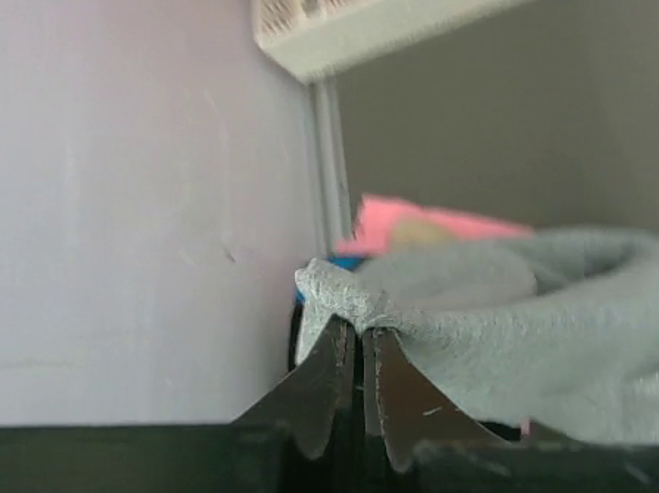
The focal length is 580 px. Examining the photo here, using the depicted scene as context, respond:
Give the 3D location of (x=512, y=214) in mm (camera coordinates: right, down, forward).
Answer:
(174, -30, 535)

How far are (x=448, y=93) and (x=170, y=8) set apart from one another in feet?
0.935

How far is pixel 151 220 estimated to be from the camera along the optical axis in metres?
0.474

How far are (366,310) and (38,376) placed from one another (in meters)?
0.300

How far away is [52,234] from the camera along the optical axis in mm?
391

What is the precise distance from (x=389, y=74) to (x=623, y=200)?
0.283m

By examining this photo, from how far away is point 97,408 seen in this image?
393 millimetres

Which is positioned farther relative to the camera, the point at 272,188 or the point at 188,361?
the point at 272,188

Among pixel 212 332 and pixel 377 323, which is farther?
pixel 212 332

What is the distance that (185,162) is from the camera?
526 mm

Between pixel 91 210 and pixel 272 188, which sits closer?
pixel 91 210

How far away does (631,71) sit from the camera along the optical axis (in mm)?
505

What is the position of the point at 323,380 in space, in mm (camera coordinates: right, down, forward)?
(-1, 23, 97)

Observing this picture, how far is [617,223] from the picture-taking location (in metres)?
0.487

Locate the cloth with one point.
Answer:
[584, 326]

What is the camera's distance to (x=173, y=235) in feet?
1.620

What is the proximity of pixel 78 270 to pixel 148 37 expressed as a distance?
0.757 feet

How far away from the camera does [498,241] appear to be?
0.479 metres
